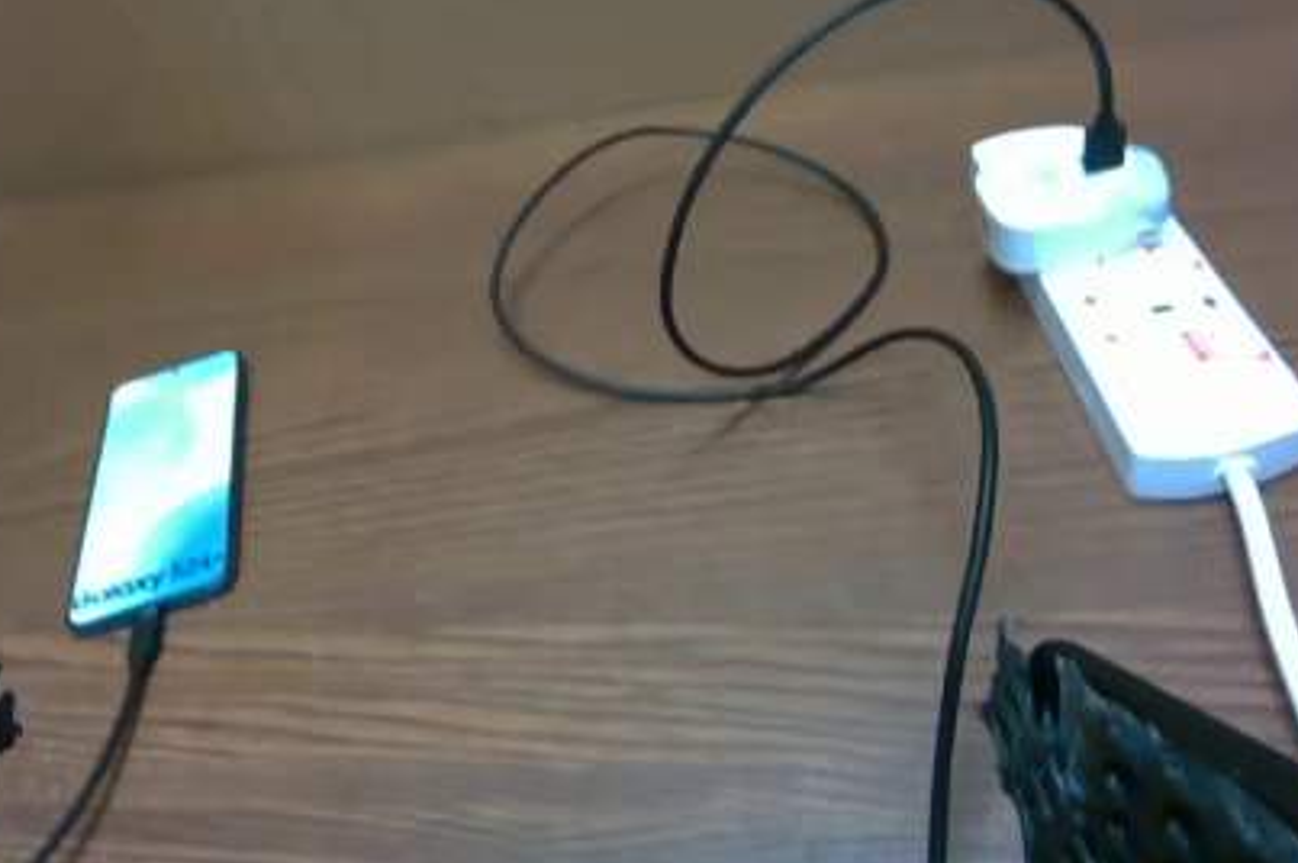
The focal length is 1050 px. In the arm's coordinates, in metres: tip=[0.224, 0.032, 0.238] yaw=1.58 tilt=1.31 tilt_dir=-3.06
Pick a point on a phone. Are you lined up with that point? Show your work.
Phone: at (156, 565)
Spot straight below the gripper: below the image
Offset right in the image ≈ -0.218 m
Offset up in the image ≈ 0.221 m
Image right, in the arm's axes = (cos(yaw), sin(yaw)) = (cos(1.58), sin(1.58)) = (-0.009, 1.000)
Image up, in the arm's axes = (-sin(yaw), cos(yaw)) = (-1.000, -0.009)
Move = offset right × image right + offset up × image up = -0.218 × (-0.009, 1.000) + 0.221 × (-1.000, -0.009) = (-0.219, -0.220) m
New position = tip + move = (0.224, 0.032) + (-0.219, -0.220) = (0.005, -0.188) m
Length of the move = √((-0.219)² + (-0.220)²) = 0.310 m
Lined up (within 0.02 m)? 0.310 ≥ 0.02, so no
